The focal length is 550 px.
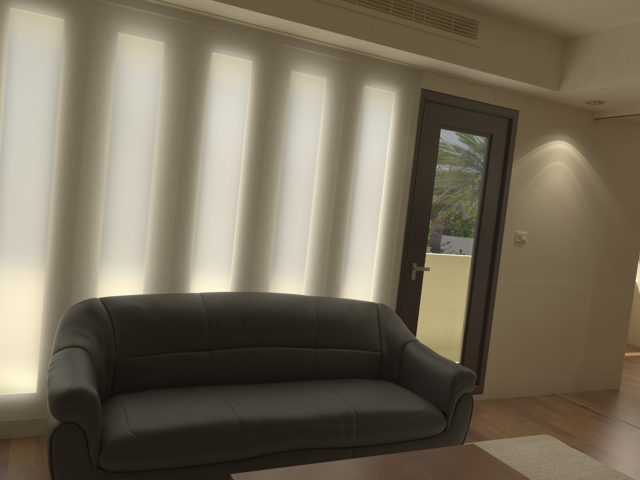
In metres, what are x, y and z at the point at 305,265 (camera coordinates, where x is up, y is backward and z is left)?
(-0.18, -3.87, 0.10)

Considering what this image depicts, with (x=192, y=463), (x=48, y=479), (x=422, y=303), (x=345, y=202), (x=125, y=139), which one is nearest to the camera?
(x=192, y=463)

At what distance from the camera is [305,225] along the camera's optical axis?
3.84m

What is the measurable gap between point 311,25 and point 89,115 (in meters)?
1.42

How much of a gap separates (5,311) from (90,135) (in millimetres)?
1096

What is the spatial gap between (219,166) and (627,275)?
13.8ft

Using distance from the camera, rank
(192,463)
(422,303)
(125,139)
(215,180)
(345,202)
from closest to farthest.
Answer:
(192,463), (125,139), (215,180), (345,202), (422,303)

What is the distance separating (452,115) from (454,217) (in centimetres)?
81

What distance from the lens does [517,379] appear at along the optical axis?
4.93 meters

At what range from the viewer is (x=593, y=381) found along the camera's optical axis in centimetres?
538

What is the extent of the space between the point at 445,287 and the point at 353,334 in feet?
4.10

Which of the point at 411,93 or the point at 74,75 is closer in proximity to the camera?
the point at 74,75

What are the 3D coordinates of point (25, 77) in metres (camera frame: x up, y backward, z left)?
(0.88, -3.01, 1.60)

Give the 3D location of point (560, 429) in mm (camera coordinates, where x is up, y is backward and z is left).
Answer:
(-1457, -4257, -1846)

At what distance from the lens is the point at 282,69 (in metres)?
3.64

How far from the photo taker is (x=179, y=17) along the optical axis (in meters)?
3.33

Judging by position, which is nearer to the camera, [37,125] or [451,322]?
[37,125]

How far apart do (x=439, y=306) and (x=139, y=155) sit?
2.60m

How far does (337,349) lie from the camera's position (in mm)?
3561

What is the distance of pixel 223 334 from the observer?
3213 mm

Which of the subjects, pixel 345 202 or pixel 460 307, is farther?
pixel 460 307

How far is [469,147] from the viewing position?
449 centimetres

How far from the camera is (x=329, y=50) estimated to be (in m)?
3.78
